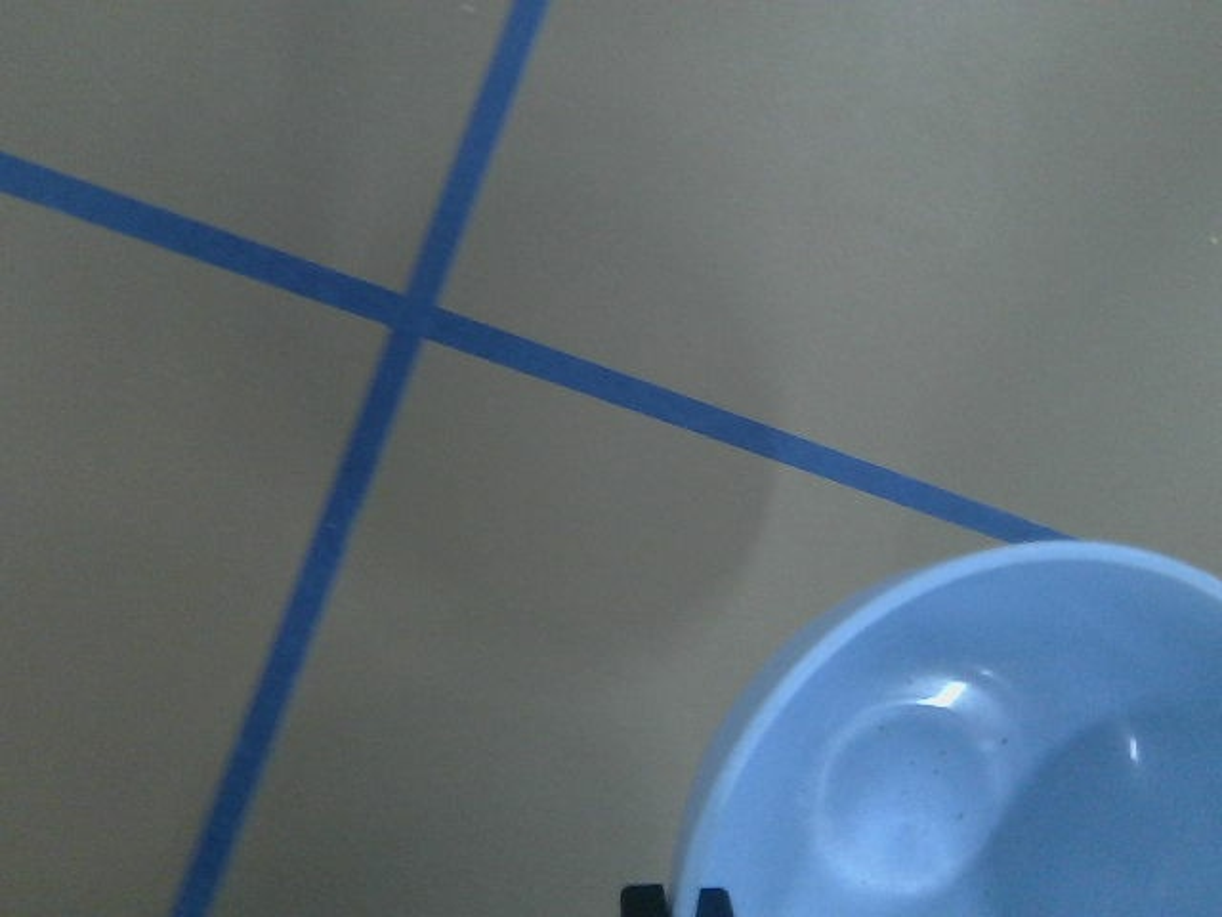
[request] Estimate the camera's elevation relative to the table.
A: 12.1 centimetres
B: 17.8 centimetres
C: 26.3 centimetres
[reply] C
